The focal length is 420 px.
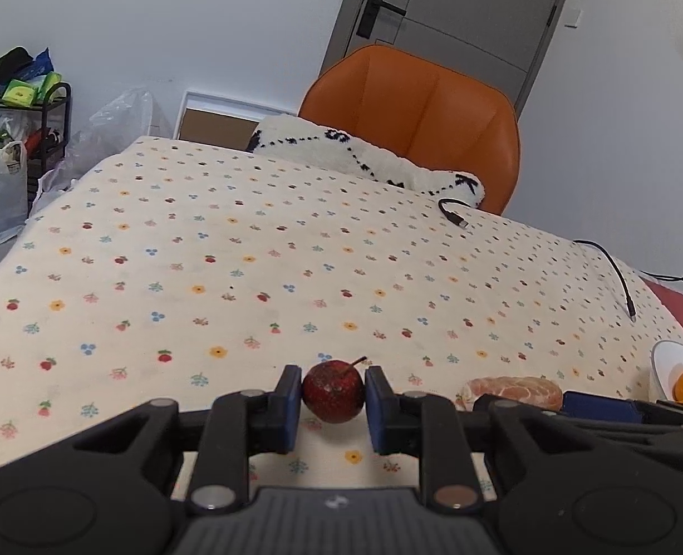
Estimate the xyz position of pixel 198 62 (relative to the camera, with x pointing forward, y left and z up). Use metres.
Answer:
(1.354, 0.539, 0.817)

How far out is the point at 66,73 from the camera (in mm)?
1247

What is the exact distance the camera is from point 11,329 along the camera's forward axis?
14.9 centimetres

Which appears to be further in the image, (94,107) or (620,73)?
(94,107)

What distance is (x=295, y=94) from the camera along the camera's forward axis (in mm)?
1496

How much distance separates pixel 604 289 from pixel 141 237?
0.480 metres

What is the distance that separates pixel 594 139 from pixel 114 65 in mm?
1800

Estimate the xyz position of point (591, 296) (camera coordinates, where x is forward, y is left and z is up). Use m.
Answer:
(0.394, -0.275, -0.021)

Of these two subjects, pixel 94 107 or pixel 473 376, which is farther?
pixel 94 107

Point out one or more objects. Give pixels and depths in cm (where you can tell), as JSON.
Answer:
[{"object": "stem", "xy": [358, 361]}, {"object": "flowered tablecloth", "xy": [228, 262], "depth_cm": 25.0}]

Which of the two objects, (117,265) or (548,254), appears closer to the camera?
(117,265)

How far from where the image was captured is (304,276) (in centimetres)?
26.4

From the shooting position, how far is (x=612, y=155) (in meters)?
1.105

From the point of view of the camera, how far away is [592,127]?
119.4cm

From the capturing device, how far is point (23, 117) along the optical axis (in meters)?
1.143

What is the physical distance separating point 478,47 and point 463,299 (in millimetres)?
1556

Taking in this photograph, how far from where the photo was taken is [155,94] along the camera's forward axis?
138.9cm

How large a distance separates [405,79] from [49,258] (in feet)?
2.698
